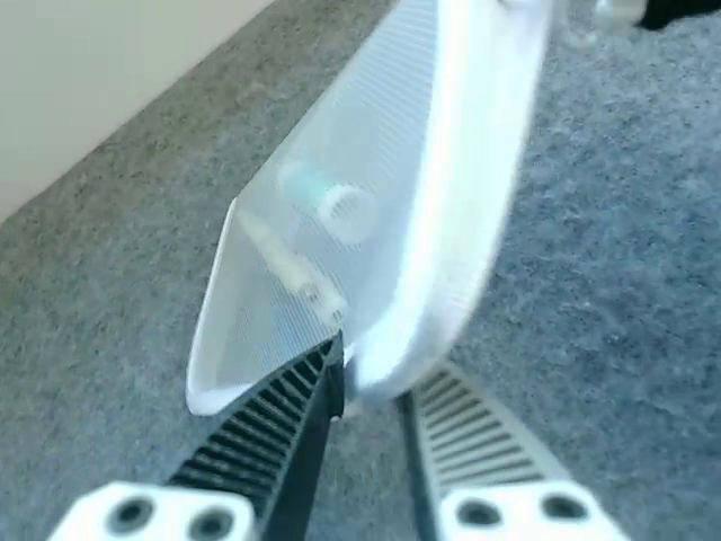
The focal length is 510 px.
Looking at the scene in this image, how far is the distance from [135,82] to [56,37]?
0.08 metres

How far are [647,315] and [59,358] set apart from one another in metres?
0.40

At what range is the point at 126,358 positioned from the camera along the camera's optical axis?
0.37m

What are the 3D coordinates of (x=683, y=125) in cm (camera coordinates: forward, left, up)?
(25.6, -16.2, 7.3)

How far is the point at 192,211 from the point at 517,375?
0.30 meters

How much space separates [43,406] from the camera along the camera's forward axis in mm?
378

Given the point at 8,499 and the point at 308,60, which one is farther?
the point at 308,60

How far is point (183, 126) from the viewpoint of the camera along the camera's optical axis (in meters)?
0.49

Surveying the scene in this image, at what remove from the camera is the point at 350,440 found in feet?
0.85

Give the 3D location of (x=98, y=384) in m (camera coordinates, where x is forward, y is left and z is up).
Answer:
(0.367, 0.187, -0.081)

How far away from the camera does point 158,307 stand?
0.38m

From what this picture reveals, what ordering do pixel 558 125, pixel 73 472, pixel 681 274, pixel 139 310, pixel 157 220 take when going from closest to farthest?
pixel 681 274 < pixel 558 125 < pixel 73 472 < pixel 139 310 < pixel 157 220

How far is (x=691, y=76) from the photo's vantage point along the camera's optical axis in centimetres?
26.8

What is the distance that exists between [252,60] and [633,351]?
1.421ft

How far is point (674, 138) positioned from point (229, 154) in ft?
1.07

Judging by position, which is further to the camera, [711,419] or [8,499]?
[8,499]

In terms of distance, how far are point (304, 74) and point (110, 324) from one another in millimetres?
264

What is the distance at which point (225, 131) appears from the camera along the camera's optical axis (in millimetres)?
459

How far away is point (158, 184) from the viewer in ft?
1.51

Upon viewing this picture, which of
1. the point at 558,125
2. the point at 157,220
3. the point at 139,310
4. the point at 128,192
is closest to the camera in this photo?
the point at 558,125

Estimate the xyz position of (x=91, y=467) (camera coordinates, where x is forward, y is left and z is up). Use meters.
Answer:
(0.336, 0.176, -0.128)

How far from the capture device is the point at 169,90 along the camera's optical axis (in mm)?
547

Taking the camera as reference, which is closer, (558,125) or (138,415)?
(558,125)
